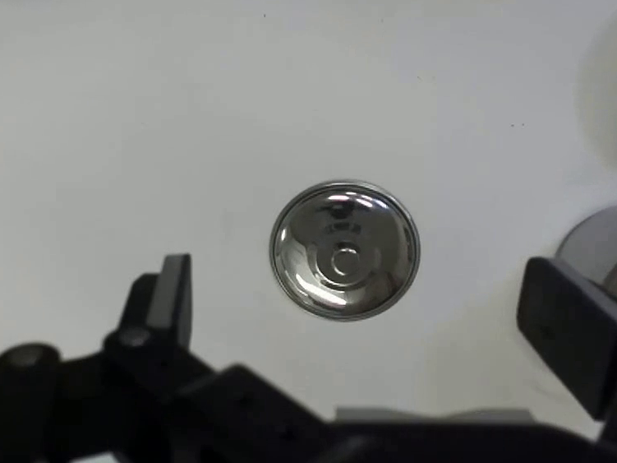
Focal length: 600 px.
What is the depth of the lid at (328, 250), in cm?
37.9
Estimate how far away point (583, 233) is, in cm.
35.5
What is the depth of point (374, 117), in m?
0.364
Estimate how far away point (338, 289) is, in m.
0.393
